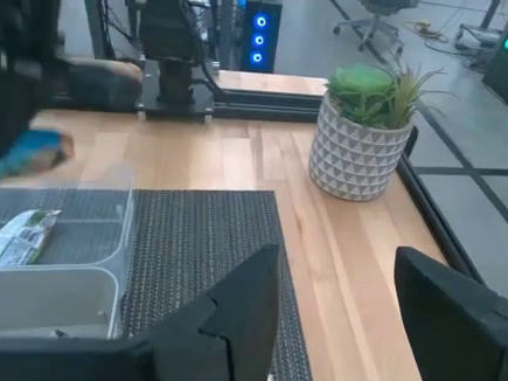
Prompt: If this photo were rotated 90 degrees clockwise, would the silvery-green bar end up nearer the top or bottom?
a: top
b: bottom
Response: a

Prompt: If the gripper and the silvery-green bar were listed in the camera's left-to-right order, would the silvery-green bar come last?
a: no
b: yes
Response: a

